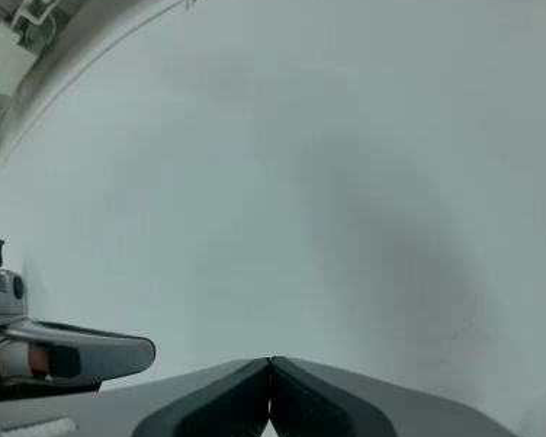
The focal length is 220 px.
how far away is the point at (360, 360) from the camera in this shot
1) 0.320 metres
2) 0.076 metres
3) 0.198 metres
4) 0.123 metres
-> 1
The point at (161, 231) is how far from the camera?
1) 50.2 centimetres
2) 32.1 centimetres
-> 1
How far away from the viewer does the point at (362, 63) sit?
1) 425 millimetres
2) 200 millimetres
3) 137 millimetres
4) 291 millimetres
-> 1
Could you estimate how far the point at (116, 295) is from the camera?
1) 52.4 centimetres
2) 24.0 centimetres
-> 1
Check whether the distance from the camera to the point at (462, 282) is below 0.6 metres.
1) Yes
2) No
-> 1
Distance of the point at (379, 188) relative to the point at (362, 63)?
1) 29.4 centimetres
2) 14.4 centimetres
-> 1
